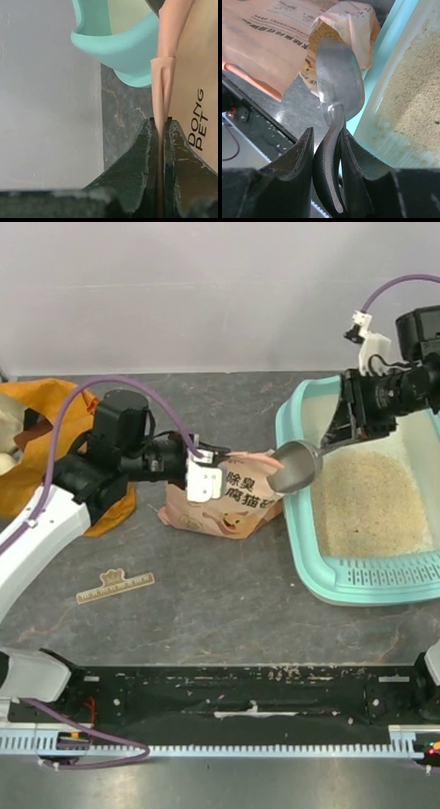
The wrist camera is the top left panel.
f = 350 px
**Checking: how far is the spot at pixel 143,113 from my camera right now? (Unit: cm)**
57.8 centimeters

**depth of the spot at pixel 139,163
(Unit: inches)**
3.9 inches

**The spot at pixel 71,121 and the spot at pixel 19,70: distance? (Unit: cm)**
12.6 centimeters

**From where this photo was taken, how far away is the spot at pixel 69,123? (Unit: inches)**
25.8 inches

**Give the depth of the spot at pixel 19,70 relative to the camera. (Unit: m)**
0.623 meters

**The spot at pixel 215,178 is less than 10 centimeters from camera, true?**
yes

